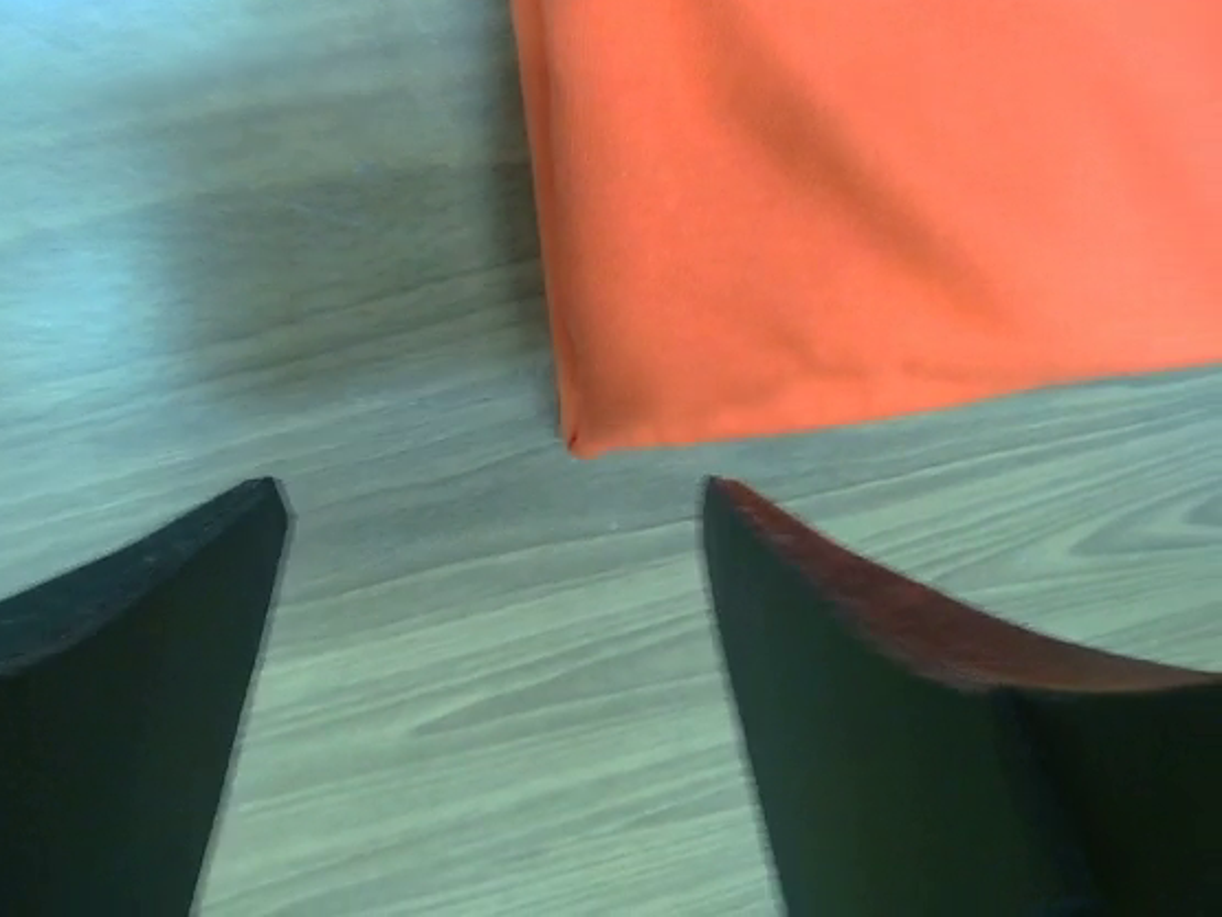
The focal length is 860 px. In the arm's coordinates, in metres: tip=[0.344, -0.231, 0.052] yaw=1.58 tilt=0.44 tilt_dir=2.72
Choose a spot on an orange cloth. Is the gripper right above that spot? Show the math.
Orange cloth: at (878, 124)
Going straight down, the gripper lands at: (466, 409)
Error right in the picture ≈ 0.068 m
Error up in the picture ≈ 0.058 m
Picture right, in the arm's axes = (cos(yaw), sin(yaw)) = (cos(1.58), sin(1.58)) = (-0.009, 1.000)
Picture up, in the arm's axes = (-sin(yaw), cos(yaw)) = (-1.000, -0.009)
Move = error right · picture right + error up · picture up = 0.068 · (-0.009, 1.000) + 0.058 · (-1.000, -0.009) = (-0.059, 0.067) m
New position = tip + move = (0.344, -0.231) + (-0.059, 0.067) = (0.285, -0.164) m
Length of the move = √((-0.059)² + 0.067²) = 0.089 m
Lined up (within 0.02 m)? 0.089 ≥ 0.02, so no
